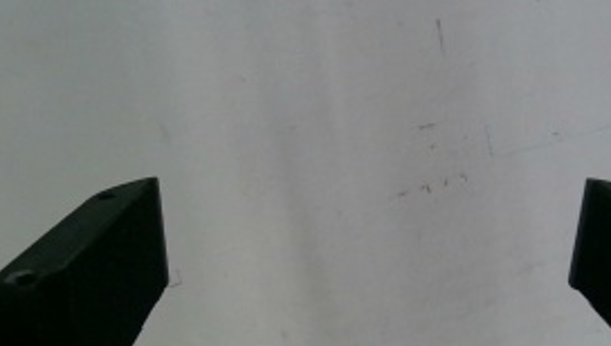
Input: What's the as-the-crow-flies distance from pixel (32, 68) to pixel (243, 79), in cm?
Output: ~8.4 cm.
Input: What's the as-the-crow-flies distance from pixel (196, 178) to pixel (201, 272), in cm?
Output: ~4.1 cm.
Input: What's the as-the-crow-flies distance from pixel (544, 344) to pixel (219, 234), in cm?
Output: ~16.4 cm.
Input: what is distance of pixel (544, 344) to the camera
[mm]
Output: ~231 mm.
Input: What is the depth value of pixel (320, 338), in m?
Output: ~0.221 m.
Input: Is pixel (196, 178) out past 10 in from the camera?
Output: Nope.
